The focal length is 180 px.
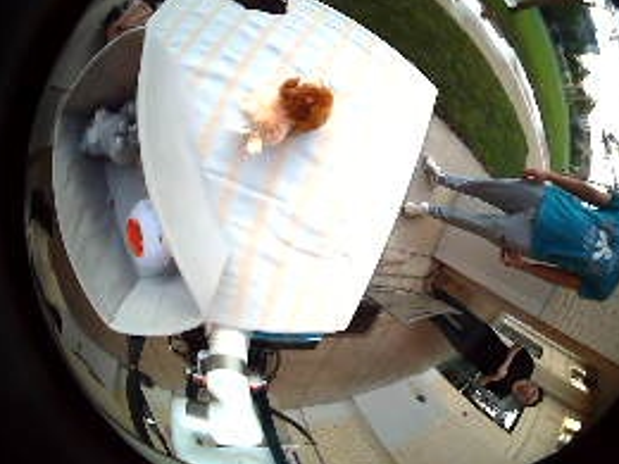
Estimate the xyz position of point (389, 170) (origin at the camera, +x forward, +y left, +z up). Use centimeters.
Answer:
(34.2, -16.9, 13.0)

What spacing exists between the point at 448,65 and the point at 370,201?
179.7 centimetres

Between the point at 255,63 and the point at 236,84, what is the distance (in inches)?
1.98

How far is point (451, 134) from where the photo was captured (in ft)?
3.64

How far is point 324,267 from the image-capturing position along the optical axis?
39.0cm

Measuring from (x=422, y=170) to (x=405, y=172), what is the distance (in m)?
1.12

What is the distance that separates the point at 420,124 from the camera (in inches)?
12.41

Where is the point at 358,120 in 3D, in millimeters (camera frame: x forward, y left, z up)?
(289, -87, 212)

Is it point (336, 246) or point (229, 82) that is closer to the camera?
point (229, 82)

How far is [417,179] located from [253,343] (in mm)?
1446

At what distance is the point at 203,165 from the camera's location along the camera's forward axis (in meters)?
0.27

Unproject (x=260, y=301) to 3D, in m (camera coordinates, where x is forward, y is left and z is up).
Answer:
(0.386, 0.108, -0.149)

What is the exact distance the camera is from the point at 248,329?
1.398ft

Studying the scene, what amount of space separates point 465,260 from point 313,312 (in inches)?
60.98

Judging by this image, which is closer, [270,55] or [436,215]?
[270,55]

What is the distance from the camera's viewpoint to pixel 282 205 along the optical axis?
12.69 inches

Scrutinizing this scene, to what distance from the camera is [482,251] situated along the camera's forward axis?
3.512 feet

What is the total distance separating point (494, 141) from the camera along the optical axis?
1207mm

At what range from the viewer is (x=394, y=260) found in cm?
142.6

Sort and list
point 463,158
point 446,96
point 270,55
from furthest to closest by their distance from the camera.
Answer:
point 463,158
point 446,96
point 270,55

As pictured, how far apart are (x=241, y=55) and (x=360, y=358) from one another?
2.57m

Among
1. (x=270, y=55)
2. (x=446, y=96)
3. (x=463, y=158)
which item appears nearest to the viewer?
(x=270, y=55)

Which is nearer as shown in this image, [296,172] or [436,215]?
[296,172]
